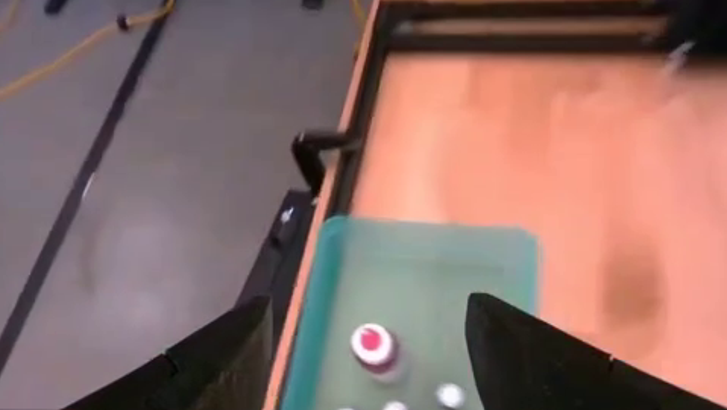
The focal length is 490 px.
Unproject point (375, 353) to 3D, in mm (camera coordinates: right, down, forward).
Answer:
(8, 107, 354)

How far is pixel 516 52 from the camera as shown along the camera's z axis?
59.3 centimetres

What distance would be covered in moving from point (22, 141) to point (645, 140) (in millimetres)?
2201

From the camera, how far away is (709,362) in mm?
405

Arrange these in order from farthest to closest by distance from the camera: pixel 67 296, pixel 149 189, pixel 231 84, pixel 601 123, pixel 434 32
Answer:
pixel 231 84 > pixel 149 189 > pixel 67 296 > pixel 434 32 > pixel 601 123

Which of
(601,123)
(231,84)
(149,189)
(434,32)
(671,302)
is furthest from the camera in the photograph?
(231,84)

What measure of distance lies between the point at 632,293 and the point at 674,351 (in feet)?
0.178

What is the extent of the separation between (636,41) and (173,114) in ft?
5.401

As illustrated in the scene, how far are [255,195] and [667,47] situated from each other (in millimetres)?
1251

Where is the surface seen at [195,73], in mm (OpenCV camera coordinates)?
(-673, -522, 1926)

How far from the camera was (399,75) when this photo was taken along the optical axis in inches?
23.87

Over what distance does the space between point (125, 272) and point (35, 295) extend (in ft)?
1.092

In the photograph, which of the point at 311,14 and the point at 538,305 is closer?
the point at 538,305

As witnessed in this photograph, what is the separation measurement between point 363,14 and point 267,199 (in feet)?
2.797

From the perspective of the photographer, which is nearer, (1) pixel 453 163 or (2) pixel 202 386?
(2) pixel 202 386

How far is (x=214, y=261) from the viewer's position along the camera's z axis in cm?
149.6

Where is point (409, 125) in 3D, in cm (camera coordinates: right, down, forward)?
(5.0, -9.0, 56.8)

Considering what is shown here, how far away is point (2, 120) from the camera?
6.562 ft

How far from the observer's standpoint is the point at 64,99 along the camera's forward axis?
1993 millimetres

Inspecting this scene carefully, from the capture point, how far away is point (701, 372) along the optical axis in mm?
402

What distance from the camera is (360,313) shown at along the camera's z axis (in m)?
0.467

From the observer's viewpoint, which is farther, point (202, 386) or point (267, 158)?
point (267, 158)

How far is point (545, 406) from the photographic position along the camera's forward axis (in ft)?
0.246
